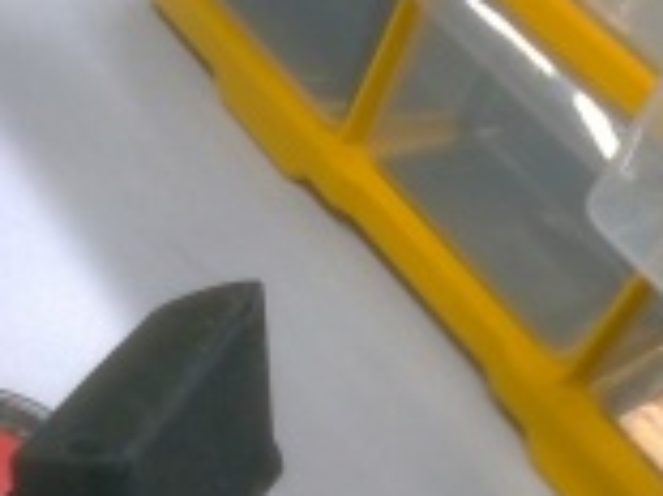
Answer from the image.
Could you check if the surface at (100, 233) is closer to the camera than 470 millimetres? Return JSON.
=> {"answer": true}
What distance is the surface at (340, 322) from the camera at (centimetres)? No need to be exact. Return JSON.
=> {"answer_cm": 31}
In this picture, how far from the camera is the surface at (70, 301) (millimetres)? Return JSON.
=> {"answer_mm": 280}
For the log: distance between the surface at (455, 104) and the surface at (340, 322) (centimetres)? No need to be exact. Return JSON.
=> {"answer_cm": 8}
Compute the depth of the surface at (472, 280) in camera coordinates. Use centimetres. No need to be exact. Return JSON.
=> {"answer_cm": 31}
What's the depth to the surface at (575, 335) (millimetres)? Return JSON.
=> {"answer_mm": 287}
